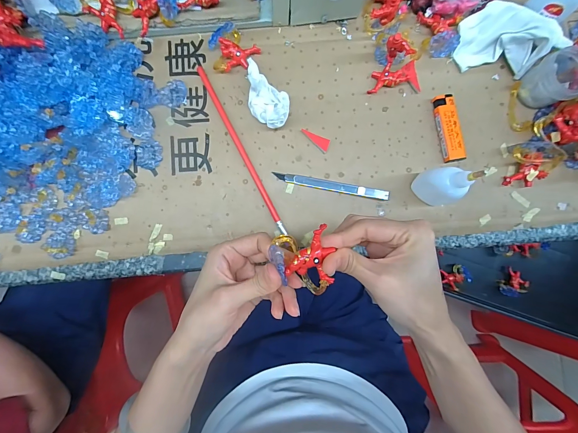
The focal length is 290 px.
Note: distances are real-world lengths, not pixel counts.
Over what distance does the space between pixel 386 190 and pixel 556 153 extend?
21.0 centimetres

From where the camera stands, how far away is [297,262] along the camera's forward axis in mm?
221

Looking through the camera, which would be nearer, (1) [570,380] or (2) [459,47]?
(2) [459,47]

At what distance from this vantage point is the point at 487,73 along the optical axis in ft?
1.200

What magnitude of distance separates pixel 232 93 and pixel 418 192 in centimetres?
25.6

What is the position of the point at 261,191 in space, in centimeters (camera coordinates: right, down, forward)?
(-3.4, -3.0, 34.7)

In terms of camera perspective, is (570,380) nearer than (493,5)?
No

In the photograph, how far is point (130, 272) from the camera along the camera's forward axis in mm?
349

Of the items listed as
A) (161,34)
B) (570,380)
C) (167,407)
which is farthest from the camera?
(570,380)

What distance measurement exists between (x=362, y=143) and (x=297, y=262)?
7.96 inches

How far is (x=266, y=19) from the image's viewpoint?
349 millimetres

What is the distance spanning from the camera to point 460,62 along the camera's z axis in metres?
0.362

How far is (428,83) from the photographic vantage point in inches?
14.35

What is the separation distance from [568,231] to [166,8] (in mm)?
553

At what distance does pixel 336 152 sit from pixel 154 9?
26.9cm

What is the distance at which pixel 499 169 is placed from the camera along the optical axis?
361 mm

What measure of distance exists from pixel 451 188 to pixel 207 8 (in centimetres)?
34.7

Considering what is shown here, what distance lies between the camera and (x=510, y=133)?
365mm

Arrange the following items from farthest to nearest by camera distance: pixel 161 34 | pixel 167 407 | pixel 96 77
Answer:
pixel 161 34, pixel 96 77, pixel 167 407

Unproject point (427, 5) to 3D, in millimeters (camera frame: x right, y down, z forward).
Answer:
(168, -258, 354)

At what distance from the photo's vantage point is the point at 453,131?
34.7 cm

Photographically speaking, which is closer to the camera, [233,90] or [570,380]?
[233,90]

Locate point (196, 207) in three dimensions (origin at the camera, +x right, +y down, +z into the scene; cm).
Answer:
(-11.3, -1.1, 34.5)
